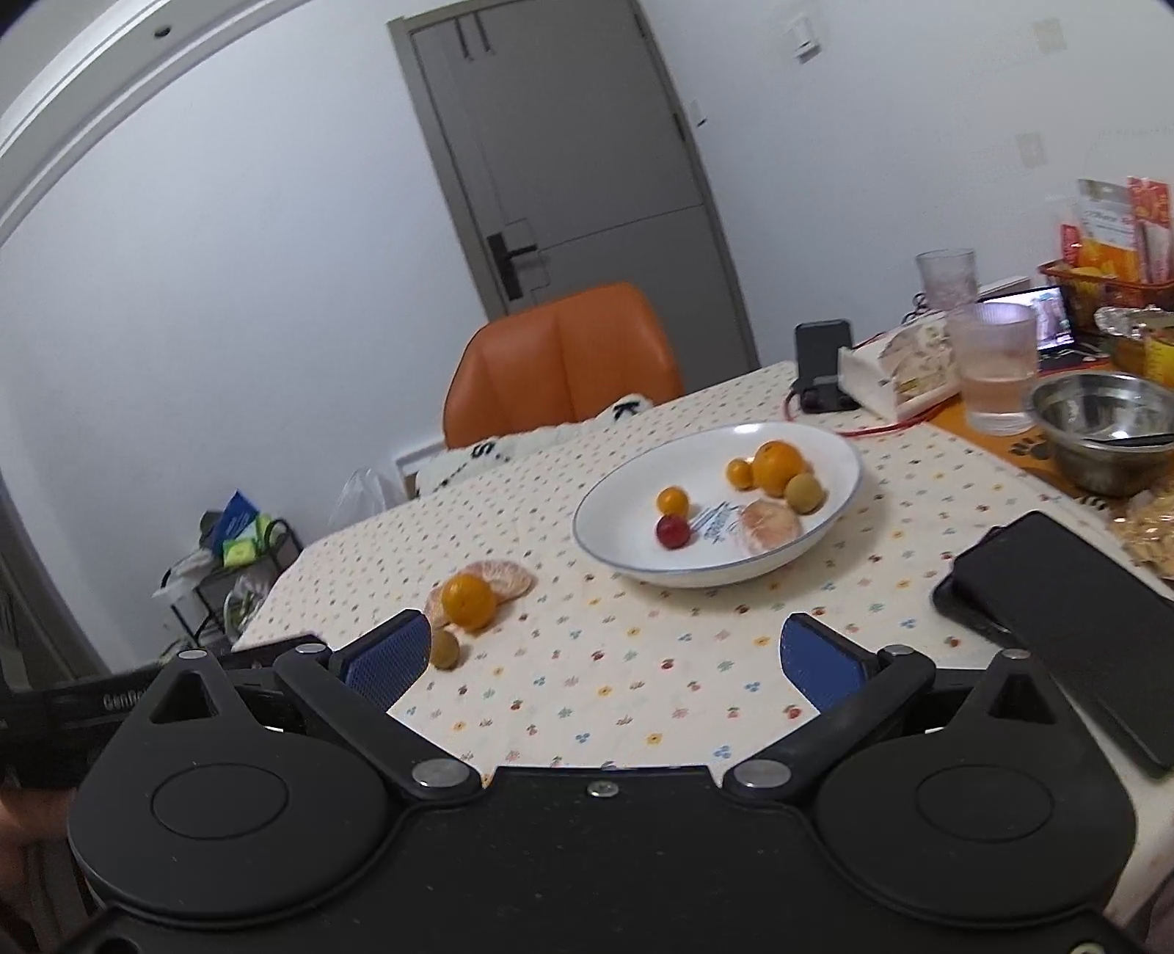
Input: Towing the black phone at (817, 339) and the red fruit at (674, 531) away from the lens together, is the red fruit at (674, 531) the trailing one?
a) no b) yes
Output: b)
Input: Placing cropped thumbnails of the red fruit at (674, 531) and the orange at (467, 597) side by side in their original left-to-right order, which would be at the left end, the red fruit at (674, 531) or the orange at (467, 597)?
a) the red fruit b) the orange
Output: b)
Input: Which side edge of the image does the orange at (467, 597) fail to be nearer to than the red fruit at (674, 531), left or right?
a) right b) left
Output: a)
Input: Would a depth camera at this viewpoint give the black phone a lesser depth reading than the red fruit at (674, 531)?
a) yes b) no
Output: b)
